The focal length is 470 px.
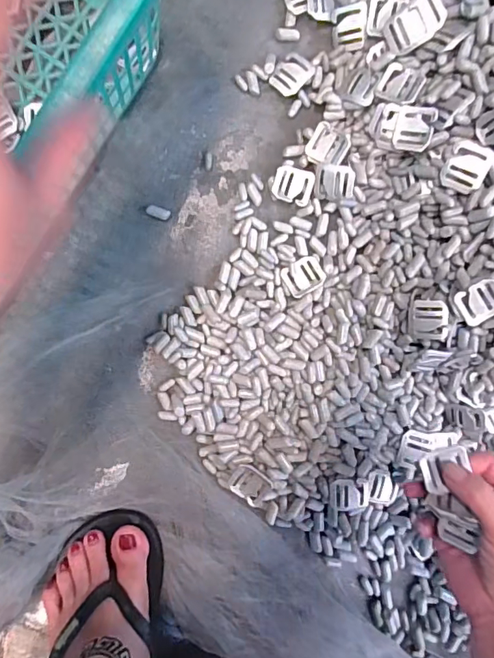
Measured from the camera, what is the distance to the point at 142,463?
1.291 ft

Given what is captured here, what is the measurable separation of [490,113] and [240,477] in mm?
356

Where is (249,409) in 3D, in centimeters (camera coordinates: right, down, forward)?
(0.2, 7.2, 41.6)

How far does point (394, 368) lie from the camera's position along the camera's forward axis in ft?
1.395

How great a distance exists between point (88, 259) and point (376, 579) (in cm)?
40.2

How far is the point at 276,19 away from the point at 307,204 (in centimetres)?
16.8

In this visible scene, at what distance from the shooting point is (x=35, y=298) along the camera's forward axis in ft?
1.398

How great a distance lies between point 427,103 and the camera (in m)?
0.375

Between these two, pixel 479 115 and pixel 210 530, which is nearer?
pixel 479 115

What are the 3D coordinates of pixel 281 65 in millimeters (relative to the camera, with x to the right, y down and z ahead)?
(31, -232, 411)

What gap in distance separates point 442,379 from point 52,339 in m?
0.351

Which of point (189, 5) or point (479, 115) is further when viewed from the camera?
point (189, 5)

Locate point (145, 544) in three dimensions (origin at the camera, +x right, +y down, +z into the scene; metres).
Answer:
(-0.089, 0.190, 0.410)

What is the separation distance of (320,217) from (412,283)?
10.0cm

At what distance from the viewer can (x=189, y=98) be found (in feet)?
1.352

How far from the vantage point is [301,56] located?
41.3 cm

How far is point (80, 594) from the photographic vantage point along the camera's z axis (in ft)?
1.307

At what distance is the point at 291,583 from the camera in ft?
1.352

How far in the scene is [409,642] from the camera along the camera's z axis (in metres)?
0.435

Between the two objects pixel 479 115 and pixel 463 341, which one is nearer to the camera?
pixel 479 115

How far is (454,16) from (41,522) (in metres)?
0.549
